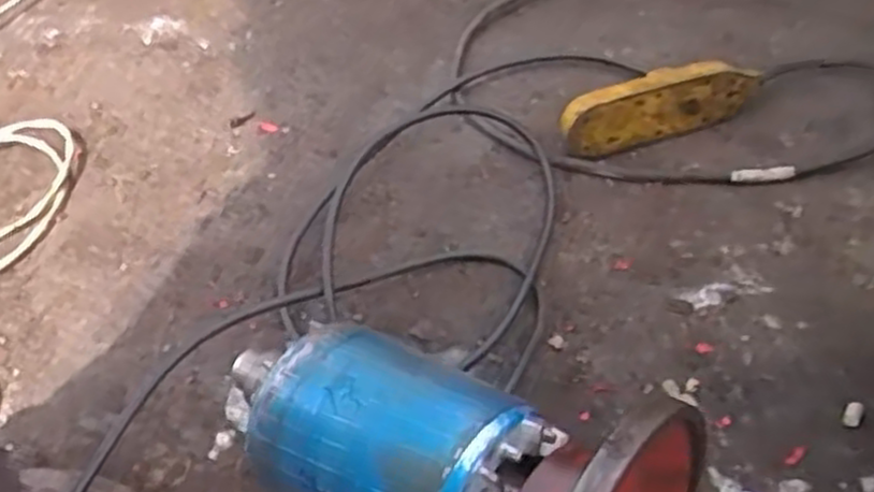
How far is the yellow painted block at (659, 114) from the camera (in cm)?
75.9
